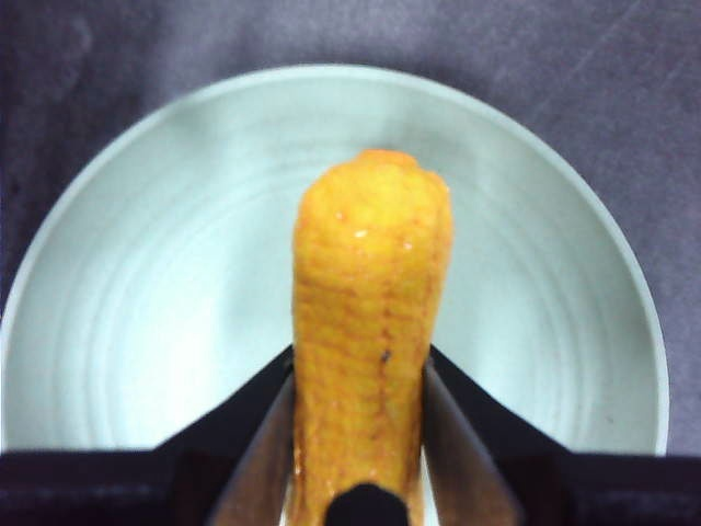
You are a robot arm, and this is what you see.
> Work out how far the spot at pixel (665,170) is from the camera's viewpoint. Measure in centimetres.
Around 17.2 centimetres
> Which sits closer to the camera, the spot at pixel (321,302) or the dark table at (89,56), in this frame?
The spot at pixel (321,302)
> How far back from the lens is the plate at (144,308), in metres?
Around 0.166 metres
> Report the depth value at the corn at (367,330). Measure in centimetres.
Around 10.0 centimetres
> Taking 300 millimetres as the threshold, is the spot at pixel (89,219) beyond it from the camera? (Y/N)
N
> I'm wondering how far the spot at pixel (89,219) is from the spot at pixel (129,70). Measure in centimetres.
Around 5.5 centimetres
